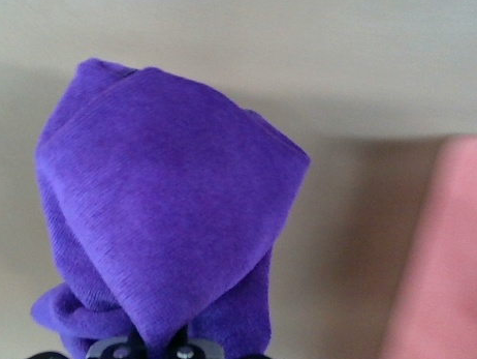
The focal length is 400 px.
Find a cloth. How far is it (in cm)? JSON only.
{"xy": [167, 229], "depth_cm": 13.1}
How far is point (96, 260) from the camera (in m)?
0.128
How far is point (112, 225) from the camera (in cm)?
12.9
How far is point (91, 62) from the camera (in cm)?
16.1
